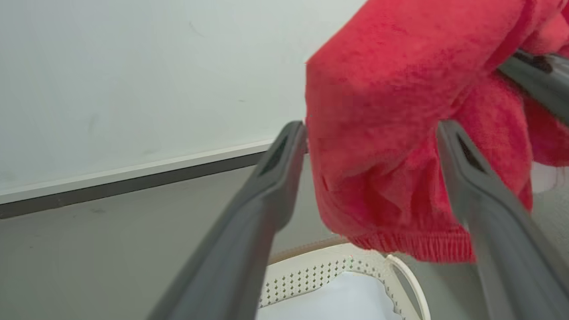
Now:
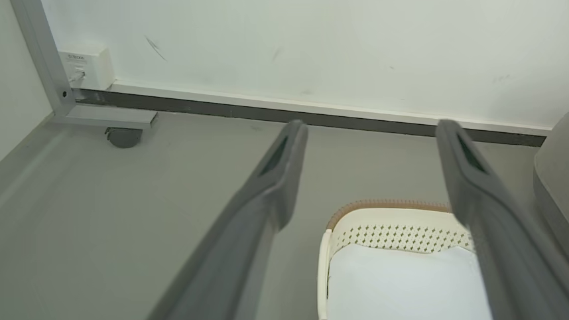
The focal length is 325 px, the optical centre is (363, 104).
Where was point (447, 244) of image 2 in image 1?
[333, 274]
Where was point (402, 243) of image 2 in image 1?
[292, 290]
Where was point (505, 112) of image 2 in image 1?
hidden
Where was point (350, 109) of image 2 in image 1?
[209, 154]
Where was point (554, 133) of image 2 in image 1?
hidden
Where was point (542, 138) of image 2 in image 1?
hidden
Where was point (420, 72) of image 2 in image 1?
[273, 96]
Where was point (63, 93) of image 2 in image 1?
out of view
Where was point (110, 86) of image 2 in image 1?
out of view
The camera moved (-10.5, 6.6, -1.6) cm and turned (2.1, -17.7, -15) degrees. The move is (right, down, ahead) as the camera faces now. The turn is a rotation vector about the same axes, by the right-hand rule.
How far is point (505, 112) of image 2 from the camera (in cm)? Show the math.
Match in image 1: hidden, so can't triangulate
Estimated depth: about 89.9 cm
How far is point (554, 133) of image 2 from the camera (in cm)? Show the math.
Match in image 1: hidden, so can't triangulate
Estimated depth: about 68.1 cm
